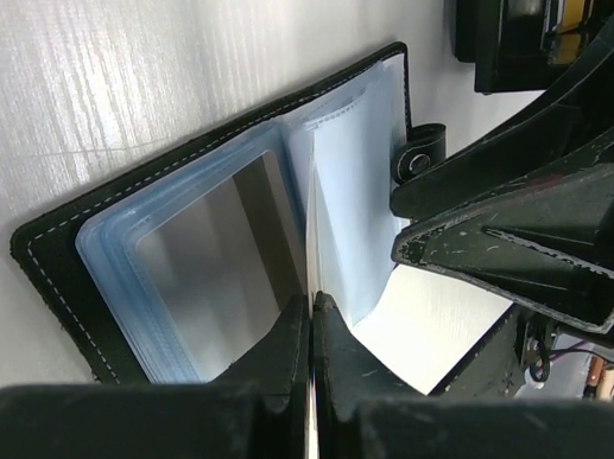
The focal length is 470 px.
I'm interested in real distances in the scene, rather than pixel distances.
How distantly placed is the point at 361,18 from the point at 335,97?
1.45 inches

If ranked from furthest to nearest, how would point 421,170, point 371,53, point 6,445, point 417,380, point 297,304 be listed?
point 417,380
point 421,170
point 371,53
point 297,304
point 6,445

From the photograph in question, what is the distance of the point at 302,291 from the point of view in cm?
17.3

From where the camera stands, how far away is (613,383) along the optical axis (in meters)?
0.852

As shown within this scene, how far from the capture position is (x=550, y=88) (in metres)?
0.191

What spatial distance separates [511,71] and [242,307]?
14.9 cm

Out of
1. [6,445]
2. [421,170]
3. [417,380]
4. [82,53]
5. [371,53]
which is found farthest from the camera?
[417,380]

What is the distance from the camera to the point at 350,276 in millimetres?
189

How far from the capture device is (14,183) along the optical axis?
0.104 meters

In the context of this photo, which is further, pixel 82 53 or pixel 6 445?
pixel 82 53

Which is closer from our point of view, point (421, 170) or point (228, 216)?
point (228, 216)

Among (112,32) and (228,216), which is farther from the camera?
(228,216)

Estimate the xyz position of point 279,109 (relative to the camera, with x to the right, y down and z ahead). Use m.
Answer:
(-0.009, -0.039, 0.153)

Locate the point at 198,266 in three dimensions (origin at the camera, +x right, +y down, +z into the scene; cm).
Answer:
(-3.2, 1.1, 13.7)

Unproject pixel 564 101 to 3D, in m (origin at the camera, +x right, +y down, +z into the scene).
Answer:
(0.100, -0.050, 0.179)

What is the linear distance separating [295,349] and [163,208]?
0.182ft

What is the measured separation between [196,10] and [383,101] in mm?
81

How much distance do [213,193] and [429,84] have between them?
13.3 cm

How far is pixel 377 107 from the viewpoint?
0.585 ft

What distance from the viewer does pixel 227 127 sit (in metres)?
0.141

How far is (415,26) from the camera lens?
0.201 meters

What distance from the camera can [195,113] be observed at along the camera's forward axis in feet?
0.438

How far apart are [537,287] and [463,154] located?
0.061 metres
